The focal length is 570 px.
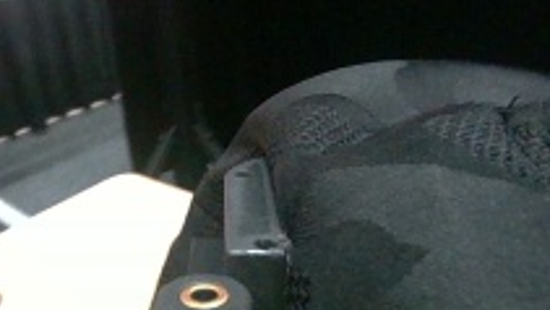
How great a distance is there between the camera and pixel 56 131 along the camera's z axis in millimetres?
2428

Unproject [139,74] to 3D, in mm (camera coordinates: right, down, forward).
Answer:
(-378, -223, 1559)

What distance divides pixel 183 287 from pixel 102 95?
2.688 m

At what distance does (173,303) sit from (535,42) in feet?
3.670

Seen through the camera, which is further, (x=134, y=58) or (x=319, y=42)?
(x=134, y=58)

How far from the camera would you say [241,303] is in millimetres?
72

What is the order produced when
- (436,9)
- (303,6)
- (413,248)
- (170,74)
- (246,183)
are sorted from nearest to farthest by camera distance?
1. (413,248)
2. (246,183)
3. (436,9)
4. (303,6)
5. (170,74)

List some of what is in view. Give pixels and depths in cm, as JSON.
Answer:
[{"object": "black fabric", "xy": [486, 217], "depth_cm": 7.9}]

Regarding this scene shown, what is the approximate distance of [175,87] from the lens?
5.024 ft

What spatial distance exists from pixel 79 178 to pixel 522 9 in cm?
157.1

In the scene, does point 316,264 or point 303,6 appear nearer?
point 316,264

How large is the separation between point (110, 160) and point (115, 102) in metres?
0.569

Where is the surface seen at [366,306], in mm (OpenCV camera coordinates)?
(12, 20, 74)

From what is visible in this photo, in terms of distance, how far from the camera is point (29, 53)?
2.267m

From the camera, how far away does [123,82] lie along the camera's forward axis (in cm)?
156.5

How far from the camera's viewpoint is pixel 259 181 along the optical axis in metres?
0.107

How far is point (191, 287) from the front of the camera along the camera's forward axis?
2.92 inches

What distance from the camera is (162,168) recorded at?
167.5 cm
